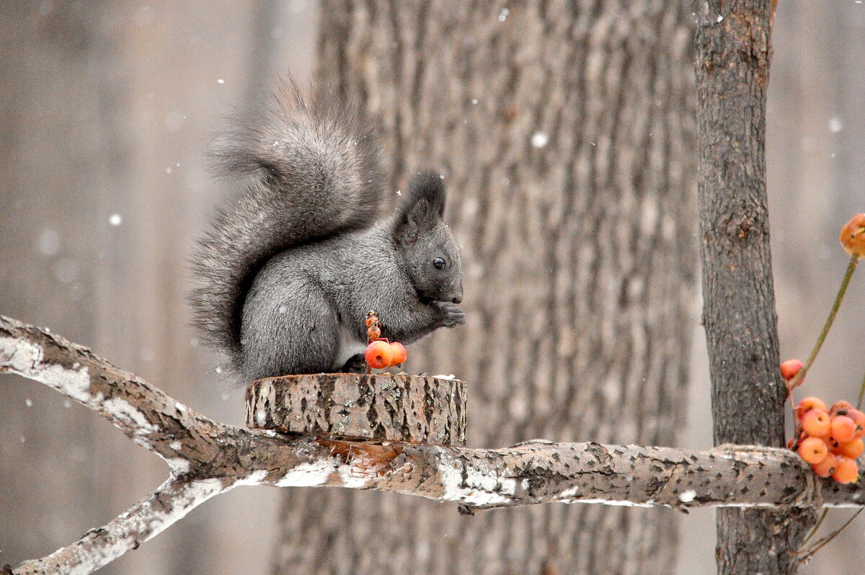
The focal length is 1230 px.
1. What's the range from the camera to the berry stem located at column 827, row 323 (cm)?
~91.5 cm
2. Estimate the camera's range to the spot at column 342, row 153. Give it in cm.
~90.6 cm
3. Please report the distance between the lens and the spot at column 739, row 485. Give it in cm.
~89.6 cm
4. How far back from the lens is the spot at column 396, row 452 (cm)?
~83.4 cm
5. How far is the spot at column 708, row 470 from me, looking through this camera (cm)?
~89.8 cm
